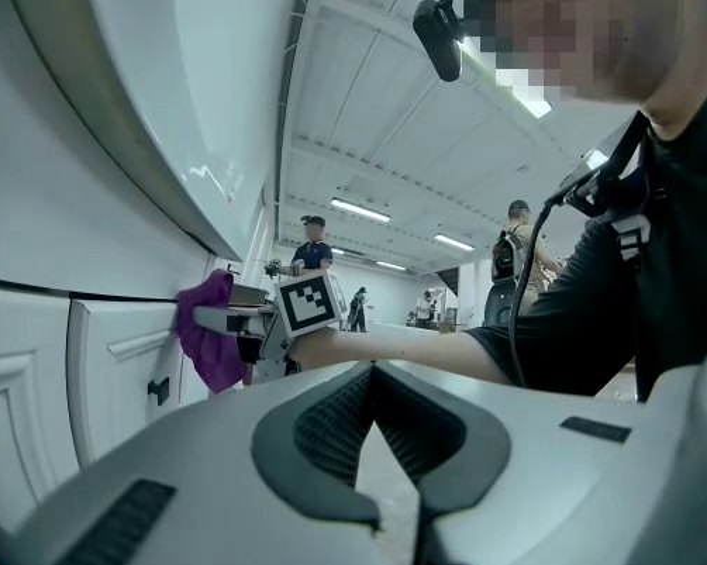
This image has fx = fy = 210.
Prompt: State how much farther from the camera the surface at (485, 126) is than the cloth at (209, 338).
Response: About 1.58 meters.

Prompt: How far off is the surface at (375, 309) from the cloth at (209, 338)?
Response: About 5.24 meters.

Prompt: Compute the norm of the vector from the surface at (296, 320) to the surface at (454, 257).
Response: About 5.65 meters.

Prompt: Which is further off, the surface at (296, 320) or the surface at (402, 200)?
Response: The surface at (402, 200).

